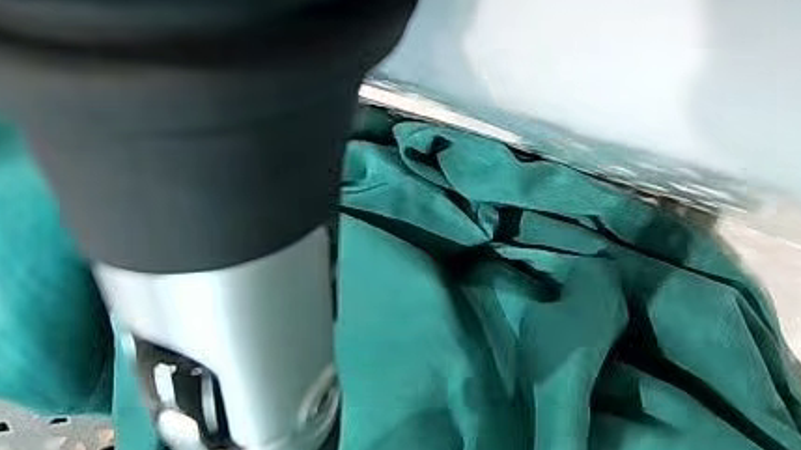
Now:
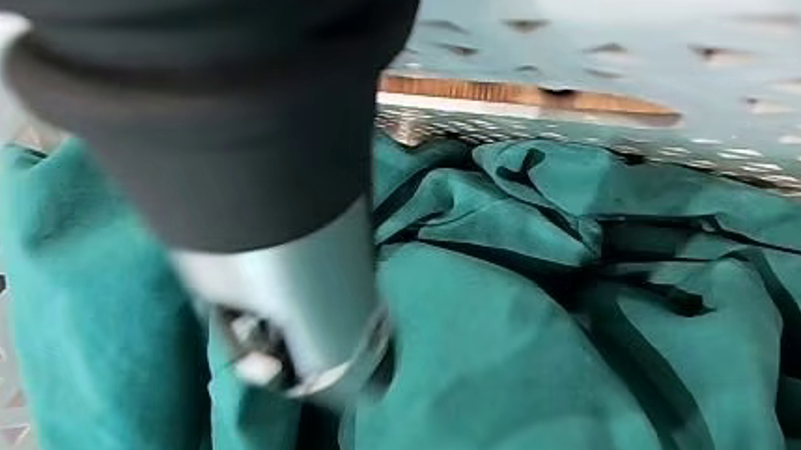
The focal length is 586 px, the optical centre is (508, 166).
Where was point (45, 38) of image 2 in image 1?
on the gripper
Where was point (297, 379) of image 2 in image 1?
on the gripper
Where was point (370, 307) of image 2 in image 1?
on the gripper
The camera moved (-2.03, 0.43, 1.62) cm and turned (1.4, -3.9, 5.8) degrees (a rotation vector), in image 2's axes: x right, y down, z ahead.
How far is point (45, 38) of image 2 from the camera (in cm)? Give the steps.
Match in image 1: it moves with the camera, so can't triangulate
Depth ≈ 4.7 cm
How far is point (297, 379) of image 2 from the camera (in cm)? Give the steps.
Match in image 1: it moves with the camera, so can't triangulate
Depth ≈ 7.2 cm
